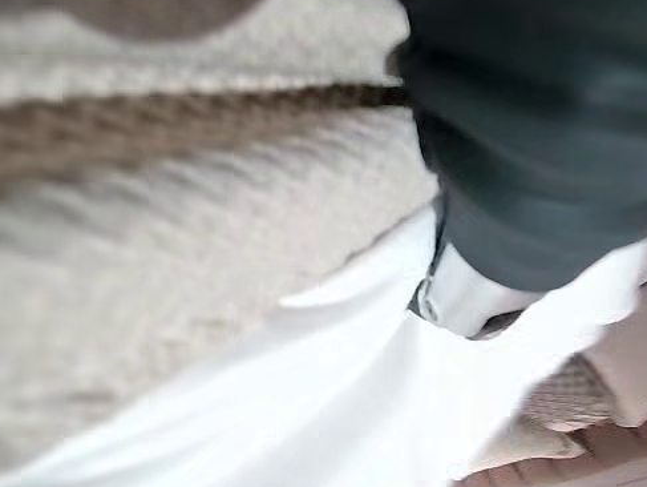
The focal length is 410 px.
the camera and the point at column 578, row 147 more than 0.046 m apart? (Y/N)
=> Y
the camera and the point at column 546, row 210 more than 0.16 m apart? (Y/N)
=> N
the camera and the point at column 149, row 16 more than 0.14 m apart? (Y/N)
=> N
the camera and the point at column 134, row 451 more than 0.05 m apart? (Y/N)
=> Y
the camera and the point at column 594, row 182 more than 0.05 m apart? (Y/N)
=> Y
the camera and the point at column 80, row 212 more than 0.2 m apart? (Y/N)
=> N
